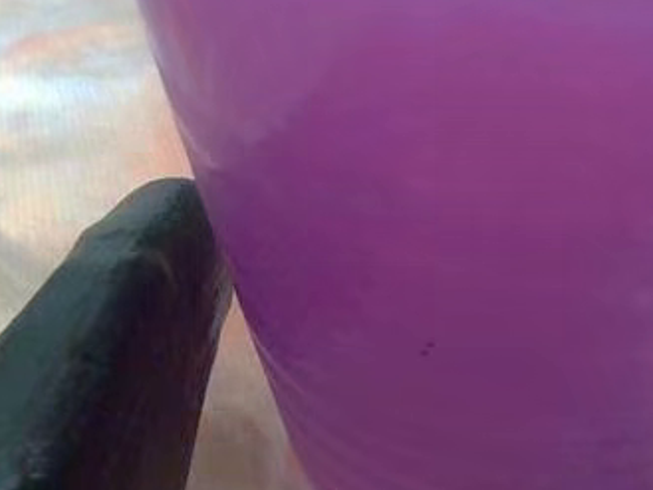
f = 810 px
Let me know the depth of the spot at (128, 80).
A) 56.7 cm
B) 31.8 cm
C) 10.0 cm
D) 17.8 cm
Answer:
D
Give me the range from the camera to the spot at (393, 461).
A) 8.2 cm
B) 5.1 cm
C) 13.4 cm
D) 3.1 cm
Answer:
A
How far from the camera would you say the spot at (24, 163) is?
A) 15.7 cm
B) 34.4 cm
Answer:
A
nearer the camera? the spot at (22, 50) or the spot at (497, 449)
A) the spot at (497, 449)
B) the spot at (22, 50)
Answer:
A
